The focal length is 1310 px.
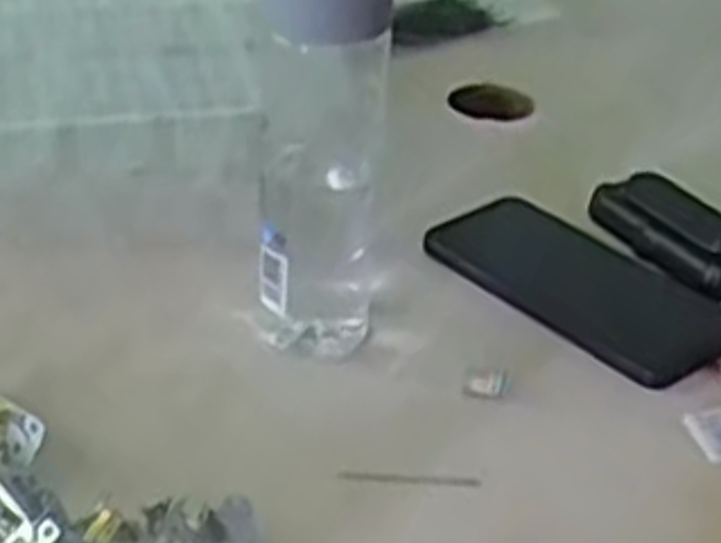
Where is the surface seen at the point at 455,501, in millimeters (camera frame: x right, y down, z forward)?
(41, 100, 568)

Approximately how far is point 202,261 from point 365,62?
0.176 m

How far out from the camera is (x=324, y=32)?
550mm

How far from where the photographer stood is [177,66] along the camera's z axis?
0.814m

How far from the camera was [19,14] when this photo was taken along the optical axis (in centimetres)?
87.0

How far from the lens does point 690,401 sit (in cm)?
63.1

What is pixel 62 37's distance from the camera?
0.851 m

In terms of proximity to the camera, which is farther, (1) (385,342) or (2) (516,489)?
(1) (385,342)

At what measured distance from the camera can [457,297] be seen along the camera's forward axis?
0.710m

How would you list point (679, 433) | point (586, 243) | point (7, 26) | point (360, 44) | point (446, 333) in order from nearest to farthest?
point (360, 44), point (679, 433), point (446, 333), point (586, 243), point (7, 26)

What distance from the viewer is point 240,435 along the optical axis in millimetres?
586

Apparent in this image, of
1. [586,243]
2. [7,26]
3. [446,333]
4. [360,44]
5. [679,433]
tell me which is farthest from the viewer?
[7,26]

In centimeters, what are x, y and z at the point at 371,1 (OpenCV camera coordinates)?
(0.4, -11.1, 54.7)

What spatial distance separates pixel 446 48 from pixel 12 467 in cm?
55.2

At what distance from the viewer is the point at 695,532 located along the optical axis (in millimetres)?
551

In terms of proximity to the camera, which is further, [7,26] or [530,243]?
[7,26]

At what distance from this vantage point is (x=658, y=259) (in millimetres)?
731

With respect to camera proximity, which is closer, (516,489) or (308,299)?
(516,489)

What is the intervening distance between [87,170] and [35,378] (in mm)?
132

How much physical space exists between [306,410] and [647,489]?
0.516 feet

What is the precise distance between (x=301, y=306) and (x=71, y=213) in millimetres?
151

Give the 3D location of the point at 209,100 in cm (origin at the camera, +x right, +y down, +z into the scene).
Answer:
(-9.0, -10.1, 77.6)

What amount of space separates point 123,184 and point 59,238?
45 mm
